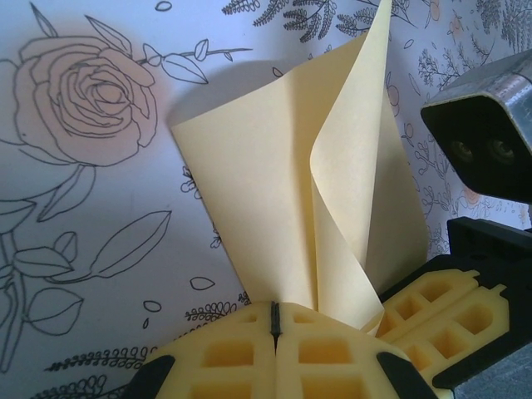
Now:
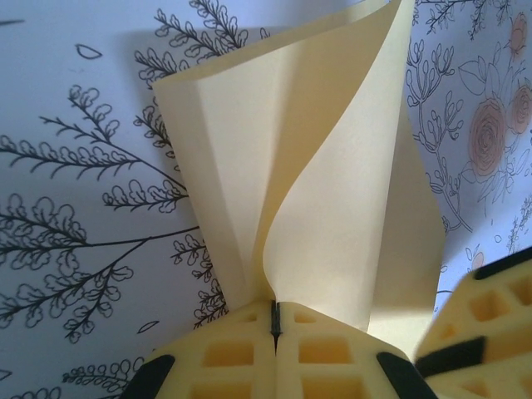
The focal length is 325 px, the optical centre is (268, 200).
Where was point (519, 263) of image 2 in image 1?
moved
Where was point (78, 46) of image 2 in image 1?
[273, 68]
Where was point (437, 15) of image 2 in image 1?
[442, 82]
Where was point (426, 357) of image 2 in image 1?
moved
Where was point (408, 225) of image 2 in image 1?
[429, 231]
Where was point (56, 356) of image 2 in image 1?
[237, 278]
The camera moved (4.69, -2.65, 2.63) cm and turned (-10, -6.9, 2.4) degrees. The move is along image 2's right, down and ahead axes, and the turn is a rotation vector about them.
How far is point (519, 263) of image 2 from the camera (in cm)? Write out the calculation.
Match in image 1: it moved, so can't triangulate
Depth by eye: about 10.5 cm
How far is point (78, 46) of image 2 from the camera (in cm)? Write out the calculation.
Match in image 1: (273, 68)
Lens distortion: small
Corrected for the turn = (273, 68) rotated by (10, 6.9, -2.4) degrees = (307, -6)
Disparity in x = 307 - 78 = 229 px
Pixels from centre = 307 - 268 = 39 px
Depth = (focal length * move right - pixels from centre * move ahead) / disparity = (325 * 4.69 - 39 * 2.63) / 229 = (1524.25 - 102.57) / 229 = 1421.68 / 229 = 6.2 cm
